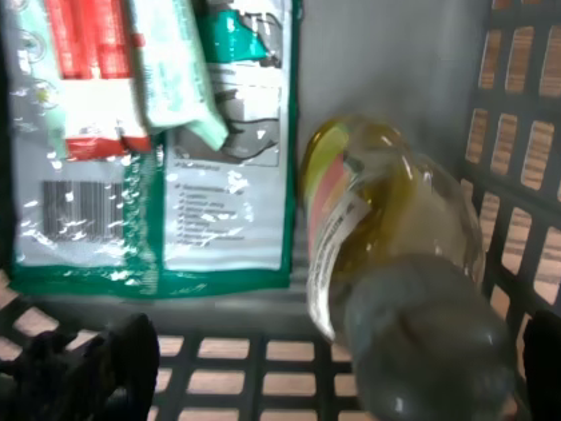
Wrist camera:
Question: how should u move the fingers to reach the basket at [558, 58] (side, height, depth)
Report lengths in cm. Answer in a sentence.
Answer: In the tool frame, the basket is offset from the fingertips by 7.9 centimetres to the right, 4.3 centimetres up and 9.1 centimetres forward.

